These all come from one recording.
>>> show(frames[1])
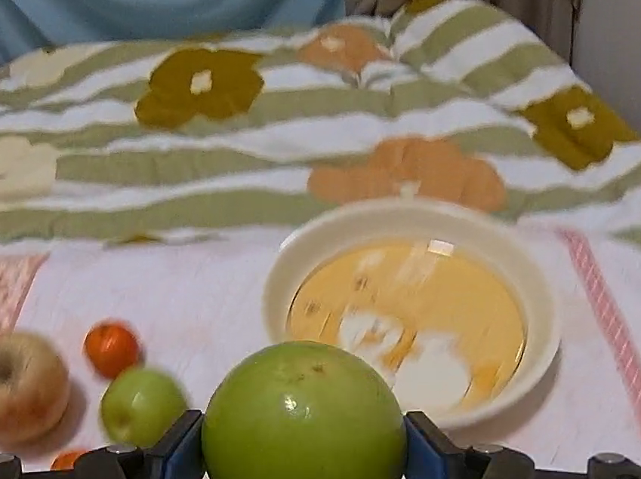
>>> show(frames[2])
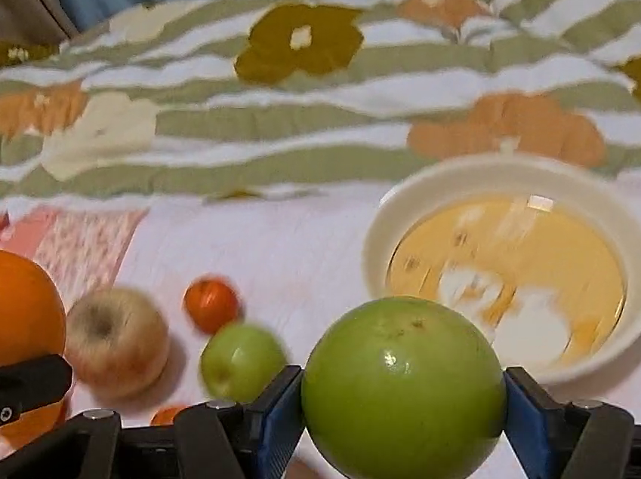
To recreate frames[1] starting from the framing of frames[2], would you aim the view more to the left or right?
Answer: right
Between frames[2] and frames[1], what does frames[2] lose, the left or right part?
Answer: right
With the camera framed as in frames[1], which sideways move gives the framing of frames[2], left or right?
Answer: left
